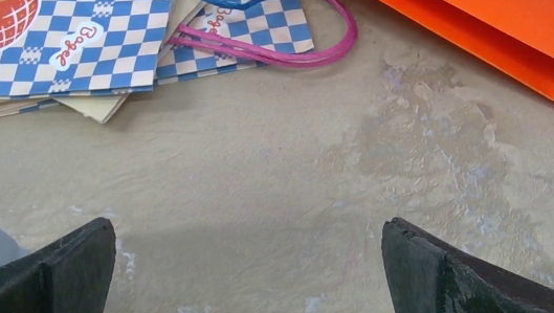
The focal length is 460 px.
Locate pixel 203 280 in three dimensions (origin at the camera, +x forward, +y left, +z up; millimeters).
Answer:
(205, 34, -57)

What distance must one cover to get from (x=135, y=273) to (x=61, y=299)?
10.6 cm

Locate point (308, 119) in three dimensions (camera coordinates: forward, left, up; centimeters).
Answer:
(25.1, -1.7, 2.0)

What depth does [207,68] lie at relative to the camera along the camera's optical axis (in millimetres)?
264

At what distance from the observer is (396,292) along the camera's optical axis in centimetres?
13.7

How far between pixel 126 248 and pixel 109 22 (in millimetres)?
134

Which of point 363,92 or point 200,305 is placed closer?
point 200,305

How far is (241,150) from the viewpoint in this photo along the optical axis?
0.793 ft

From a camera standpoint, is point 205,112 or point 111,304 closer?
point 111,304

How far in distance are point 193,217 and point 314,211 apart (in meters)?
0.060

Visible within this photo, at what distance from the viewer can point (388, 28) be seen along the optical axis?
286mm

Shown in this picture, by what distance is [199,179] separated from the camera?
0.232 meters

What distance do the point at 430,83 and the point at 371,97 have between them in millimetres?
36

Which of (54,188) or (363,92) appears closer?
(54,188)

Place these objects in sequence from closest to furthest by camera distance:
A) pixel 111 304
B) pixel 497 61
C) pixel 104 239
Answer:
pixel 104 239
pixel 111 304
pixel 497 61

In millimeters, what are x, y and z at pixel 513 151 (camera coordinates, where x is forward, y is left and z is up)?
(241, -122, 2)

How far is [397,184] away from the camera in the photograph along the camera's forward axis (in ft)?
0.756

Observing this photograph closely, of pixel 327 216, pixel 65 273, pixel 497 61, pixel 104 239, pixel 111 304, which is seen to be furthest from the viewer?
pixel 497 61

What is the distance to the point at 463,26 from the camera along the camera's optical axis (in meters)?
0.249

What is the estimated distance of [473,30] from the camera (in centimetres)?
24.8

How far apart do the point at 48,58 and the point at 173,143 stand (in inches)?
3.42

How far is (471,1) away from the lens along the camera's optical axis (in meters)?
0.240

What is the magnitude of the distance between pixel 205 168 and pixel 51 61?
0.351ft
